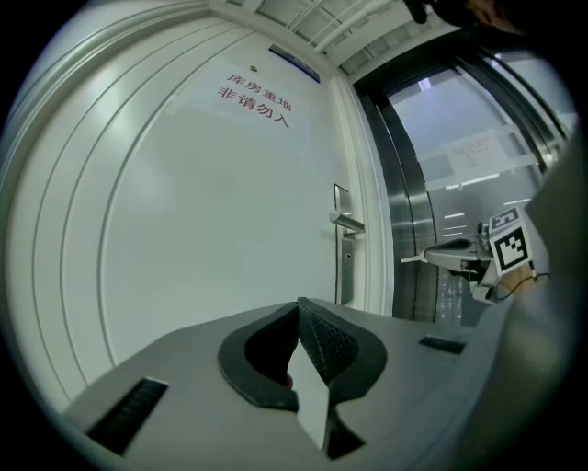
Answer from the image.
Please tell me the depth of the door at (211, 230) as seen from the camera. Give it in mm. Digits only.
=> 180
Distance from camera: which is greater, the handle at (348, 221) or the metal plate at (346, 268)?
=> metal plate
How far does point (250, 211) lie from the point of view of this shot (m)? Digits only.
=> 0.219
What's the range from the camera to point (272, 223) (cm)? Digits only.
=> 24.2
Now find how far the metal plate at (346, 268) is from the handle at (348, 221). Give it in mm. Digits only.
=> 140
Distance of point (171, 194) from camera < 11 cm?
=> no
